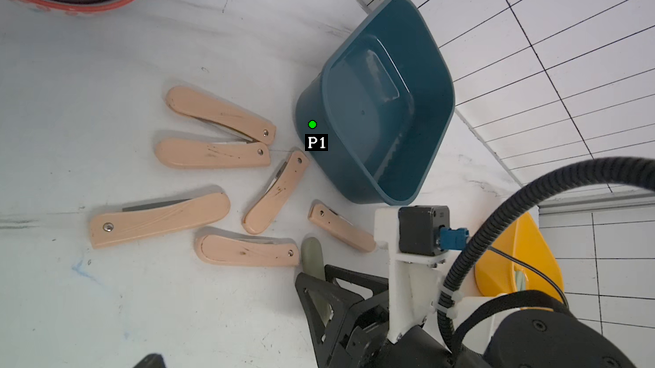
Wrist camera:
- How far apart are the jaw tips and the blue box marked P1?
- The fingertips are 8.8 in from the blue box marked P1.
